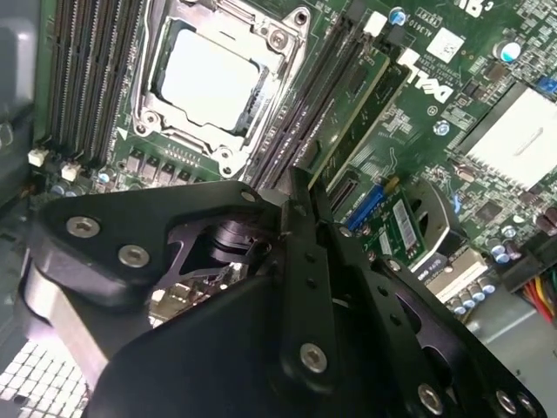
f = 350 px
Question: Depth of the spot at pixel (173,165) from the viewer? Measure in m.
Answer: around 0.216 m

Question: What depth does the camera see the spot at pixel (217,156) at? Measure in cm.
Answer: around 20.5 cm

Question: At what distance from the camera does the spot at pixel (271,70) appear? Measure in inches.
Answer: around 6.8 in

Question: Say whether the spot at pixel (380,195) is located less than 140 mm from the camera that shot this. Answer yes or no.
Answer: no

